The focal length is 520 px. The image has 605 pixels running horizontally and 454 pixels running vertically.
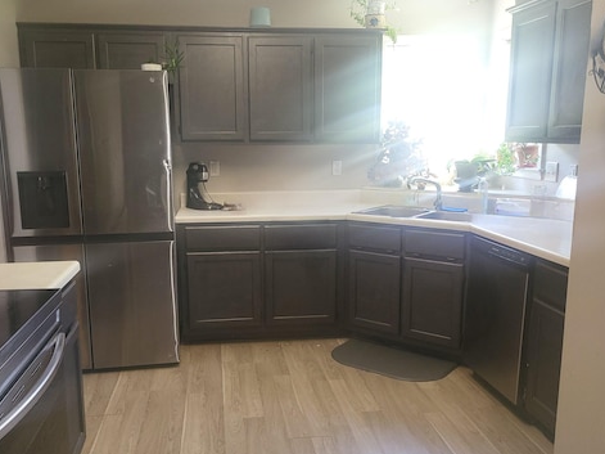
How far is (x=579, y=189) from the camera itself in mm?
1994

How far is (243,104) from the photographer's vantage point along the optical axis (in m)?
3.54

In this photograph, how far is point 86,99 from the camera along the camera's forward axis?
9.36 feet

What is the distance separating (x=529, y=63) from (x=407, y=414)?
2.01m

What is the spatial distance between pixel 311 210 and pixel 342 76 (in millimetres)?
951

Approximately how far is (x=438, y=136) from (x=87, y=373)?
307 centimetres

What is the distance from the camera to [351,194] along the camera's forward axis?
13.5 ft

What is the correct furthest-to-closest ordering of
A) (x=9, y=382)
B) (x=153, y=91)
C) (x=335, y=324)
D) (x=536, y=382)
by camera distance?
(x=335, y=324) > (x=153, y=91) > (x=536, y=382) > (x=9, y=382)

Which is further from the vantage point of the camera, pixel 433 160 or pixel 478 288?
pixel 433 160

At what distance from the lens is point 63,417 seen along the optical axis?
1641 mm

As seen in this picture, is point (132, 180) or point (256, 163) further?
point (256, 163)

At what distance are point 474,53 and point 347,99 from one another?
117 cm

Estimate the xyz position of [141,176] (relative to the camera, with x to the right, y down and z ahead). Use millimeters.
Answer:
(-932, -291, 2963)

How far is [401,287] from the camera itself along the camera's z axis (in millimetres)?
3318

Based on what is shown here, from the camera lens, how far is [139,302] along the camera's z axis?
3084 mm

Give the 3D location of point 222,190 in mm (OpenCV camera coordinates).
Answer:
(-609, -273, 3931)

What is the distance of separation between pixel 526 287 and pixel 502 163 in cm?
150

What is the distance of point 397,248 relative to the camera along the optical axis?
130 inches

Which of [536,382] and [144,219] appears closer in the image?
[536,382]

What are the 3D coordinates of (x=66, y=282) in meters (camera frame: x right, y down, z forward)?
(-0.86, 0.20, 1.82)

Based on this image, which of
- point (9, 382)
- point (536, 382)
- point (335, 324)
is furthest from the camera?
point (335, 324)

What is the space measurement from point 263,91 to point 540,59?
166 centimetres

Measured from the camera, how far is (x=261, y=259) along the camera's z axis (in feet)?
11.3
